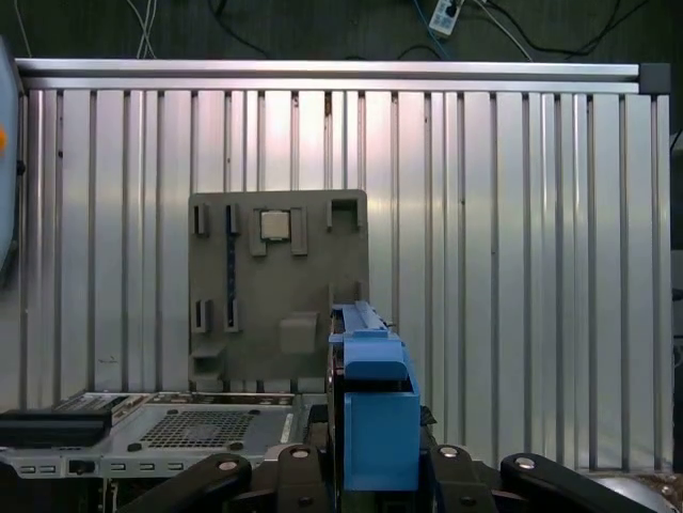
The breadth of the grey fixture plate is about 0.206 meters.
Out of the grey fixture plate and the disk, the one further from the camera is the grey fixture plate.
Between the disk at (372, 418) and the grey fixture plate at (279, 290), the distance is 0.387 meters.
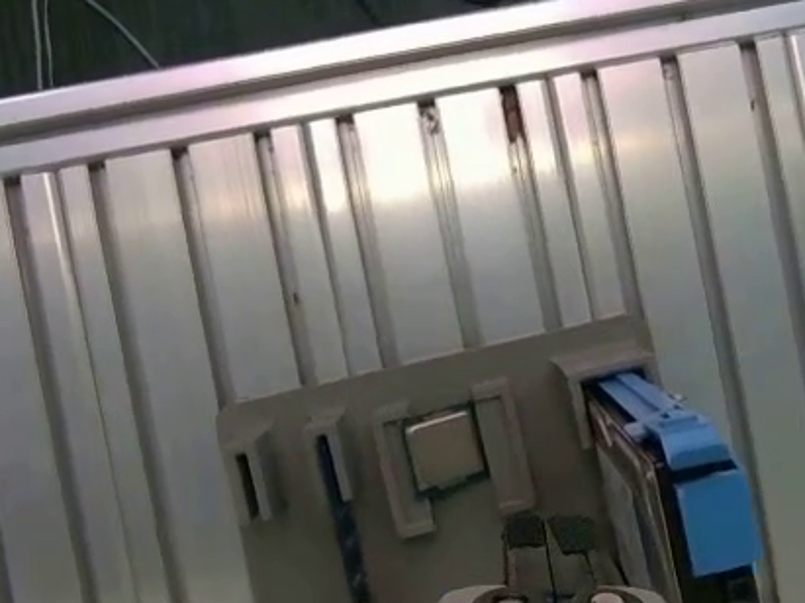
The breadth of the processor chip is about 0.031 meters.
